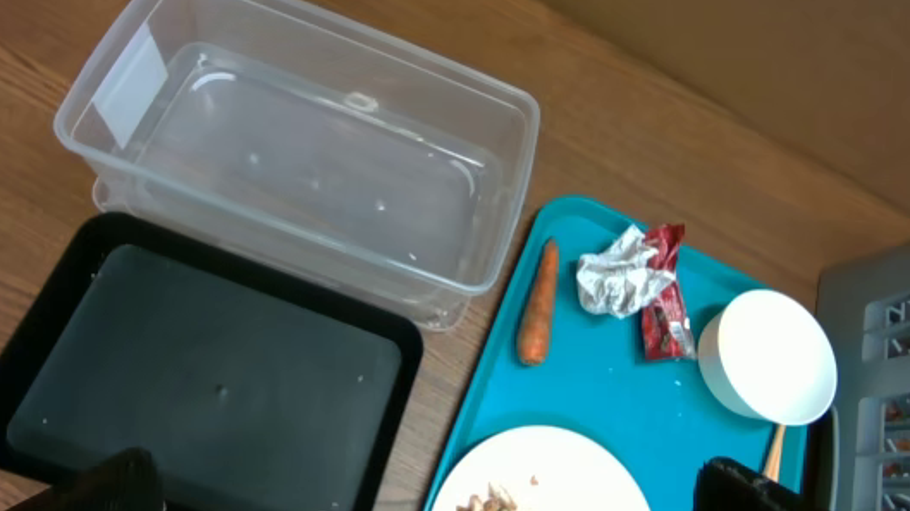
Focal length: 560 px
Compute the lateral displacement of the teal tray at (637, 403) from the center of the fingertips. 0.184 meters right
From fingertips to the plate at (563, 479), what's the distance? Approx. 0.396 meters
How far left or right of the fingertips is the carrot at (534, 339)? 0.086 meters right
Find: distance between gripper tips and the black tray at (219, 365). Approx. 0.371 meters
